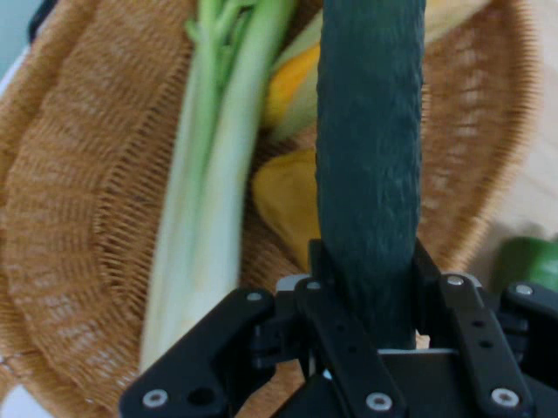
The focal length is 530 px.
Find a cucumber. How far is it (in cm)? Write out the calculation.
Location: (372, 38)
Edge pixels: (317, 171), (420, 174)
Size in the image = sqrt((420 - 317)**2 + (174 - 171)**2) = 103 px
Physical size ~ 3.2 cm
Depth = focal length * physical size / size in the image = 530 * 3.2 / 103 = 16.5 cm
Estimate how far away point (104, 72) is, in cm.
34.1
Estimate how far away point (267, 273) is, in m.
0.34
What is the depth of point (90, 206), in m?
0.35
